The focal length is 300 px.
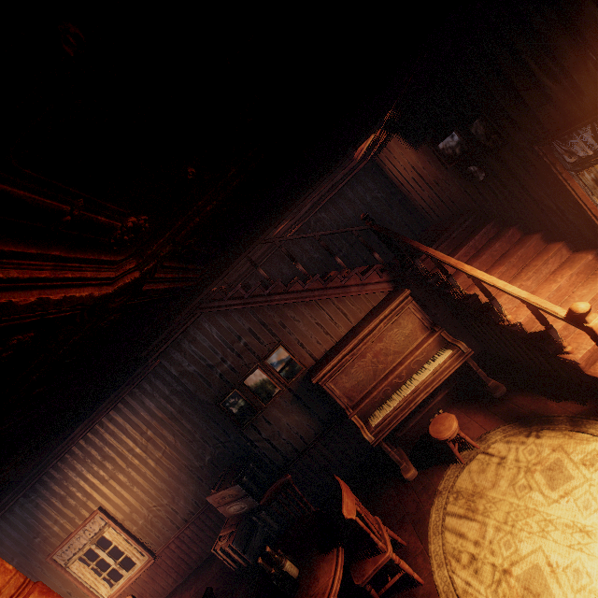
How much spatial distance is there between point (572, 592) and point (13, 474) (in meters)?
6.85

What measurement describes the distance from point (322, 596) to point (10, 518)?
7.40 meters

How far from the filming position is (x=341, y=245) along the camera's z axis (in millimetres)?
6246

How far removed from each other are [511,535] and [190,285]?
4123 mm

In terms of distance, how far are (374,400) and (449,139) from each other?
379 centimetres

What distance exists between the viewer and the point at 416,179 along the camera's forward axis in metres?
5.38

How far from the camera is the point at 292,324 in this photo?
502 centimetres

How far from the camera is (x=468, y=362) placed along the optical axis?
4.20 metres

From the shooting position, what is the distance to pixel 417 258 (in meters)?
4.57

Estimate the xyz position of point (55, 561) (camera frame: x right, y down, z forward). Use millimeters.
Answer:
(-5180, 5578, 6363)

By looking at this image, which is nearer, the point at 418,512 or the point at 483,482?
the point at 483,482

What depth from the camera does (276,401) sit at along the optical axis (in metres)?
5.10

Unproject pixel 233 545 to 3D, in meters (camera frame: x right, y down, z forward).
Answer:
(-1.12, 4.20, 5.10)

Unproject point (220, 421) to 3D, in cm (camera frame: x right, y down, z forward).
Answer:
(-167, 263, 639)

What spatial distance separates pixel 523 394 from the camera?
390 centimetres

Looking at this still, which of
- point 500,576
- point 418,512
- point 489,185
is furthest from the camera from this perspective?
point 489,185

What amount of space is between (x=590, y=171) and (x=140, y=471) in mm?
8663

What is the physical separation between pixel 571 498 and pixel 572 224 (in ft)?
9.69

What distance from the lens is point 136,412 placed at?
6.28m

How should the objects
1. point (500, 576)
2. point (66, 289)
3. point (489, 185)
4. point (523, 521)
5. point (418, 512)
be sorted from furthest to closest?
point (489, 185) → point (418, 512) → point (523, 521) → point (500, 576) → point (66, 289)

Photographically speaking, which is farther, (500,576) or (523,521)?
(523,521)

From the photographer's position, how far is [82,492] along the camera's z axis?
635 centimetres

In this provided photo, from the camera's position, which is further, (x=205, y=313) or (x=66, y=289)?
(x=205, y=313)
